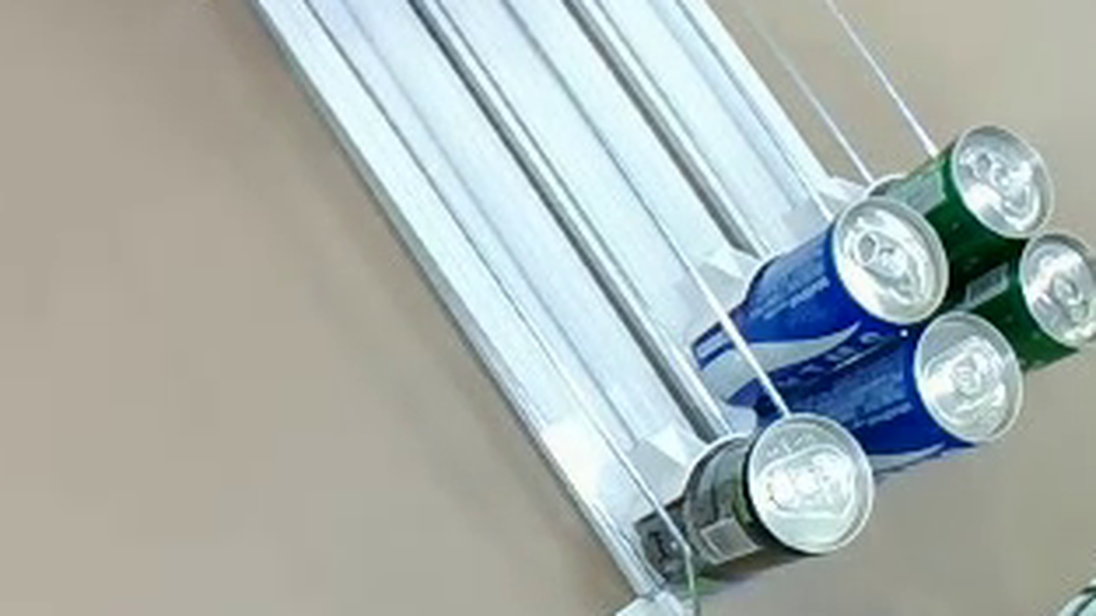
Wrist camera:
From the image, the width of the Pepsi can at (828,302) is estimated at 50 millimetres.
Out of the Pepsi can at (828,302) and the rack at (548,103), the one further from the camera is the rack.
